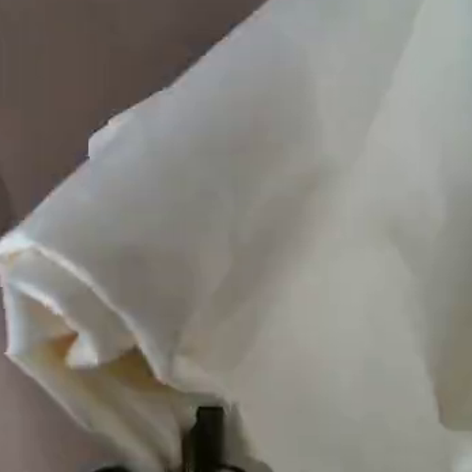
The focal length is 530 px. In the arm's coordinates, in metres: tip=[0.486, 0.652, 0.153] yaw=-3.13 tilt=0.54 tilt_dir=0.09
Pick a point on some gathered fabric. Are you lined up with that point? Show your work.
Gathered fabric: pixel (184, 310)
Going straight down, the gripper lands at: (335, 311)
Offset right in the picture ≈ 0.012 m (measured in the arm's xy plane; from this camera angle, the point appears left of the landing spot)
Offset up in the picture ≈ 0.042 m
Picture right, in the arm's axes = (cos(yaw), sin(yaw)) = (cos(-3.13), sin(-3.13)) = (-1.000, -0.012)
Picture up, in the arm's axes = (-sin(yaw), cos(yaw)) = (0.012, -1.000)
Move = offset right * picture right + offset up * picture up = 0.012 * (-1.000, -0.012) + 0.042 * (0.012, -1.000) = (-0.011, -0.042) m
New position = tip + move = (0.486, 0.652) + (-0.011, -0.042) = (0.475, 0.610) m
Distance to move = sqrt((-0.011)^2 + (-0.042)^2) = 0.043 m
Lined up (within 0.02 m)? 0.043 >= 0.02, so no
